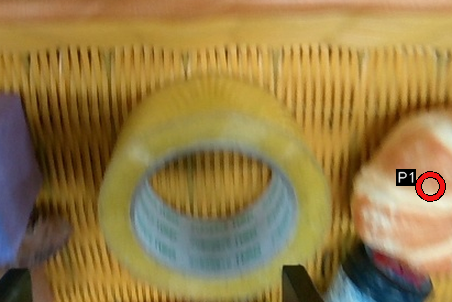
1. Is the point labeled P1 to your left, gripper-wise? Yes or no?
No.
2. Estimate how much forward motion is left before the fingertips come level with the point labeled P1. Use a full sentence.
Measured along the approach axis, the fingertips are short of the point labeled P1 by 4.1 cm.
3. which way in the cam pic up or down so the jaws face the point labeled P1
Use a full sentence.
For the jaws to point directly at the point labeled P1, the camera frame direction is up.
